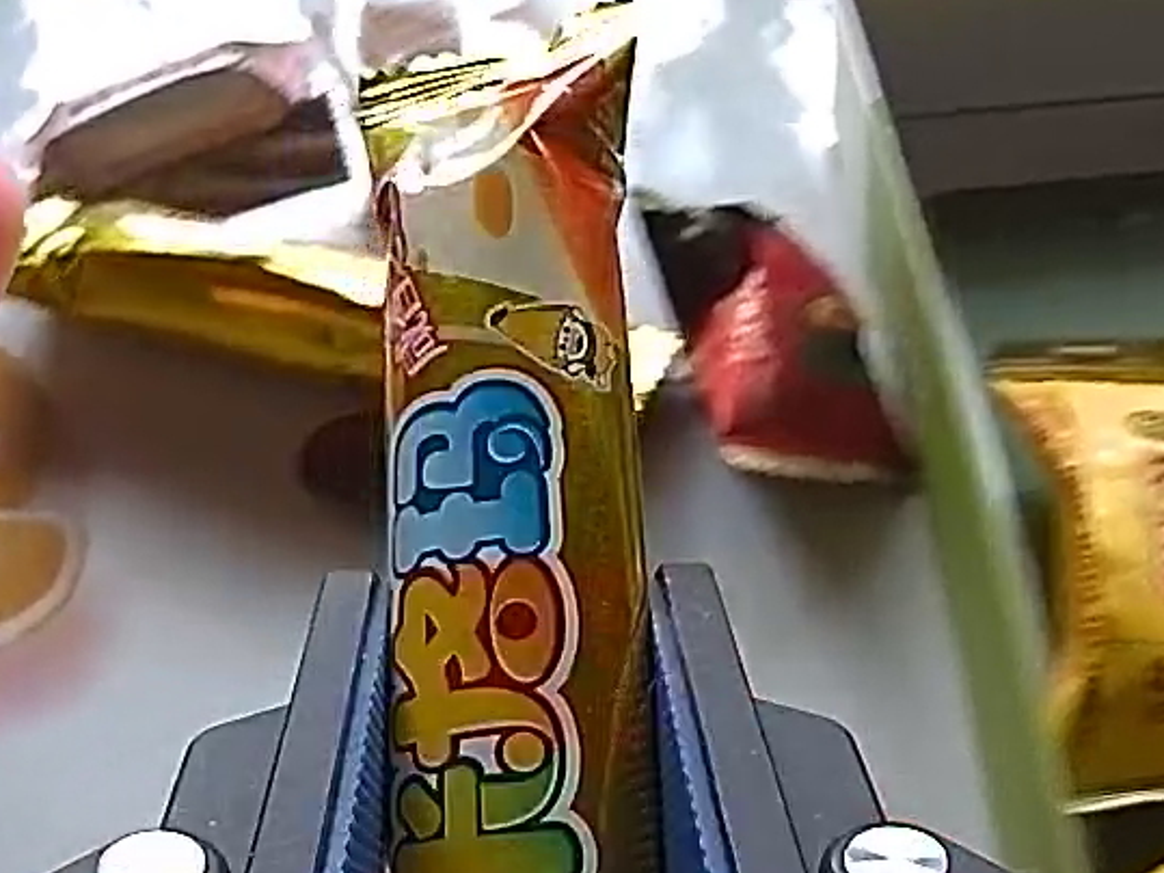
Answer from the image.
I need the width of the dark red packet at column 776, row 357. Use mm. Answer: Approx. 28 millimetres.
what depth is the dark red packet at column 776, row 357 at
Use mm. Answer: Approx. 199 millimetres.
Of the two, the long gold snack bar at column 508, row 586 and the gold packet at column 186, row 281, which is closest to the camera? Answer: The long gold snack bar.
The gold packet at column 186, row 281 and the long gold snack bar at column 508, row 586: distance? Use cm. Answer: Approx. 13.4 centimetres.
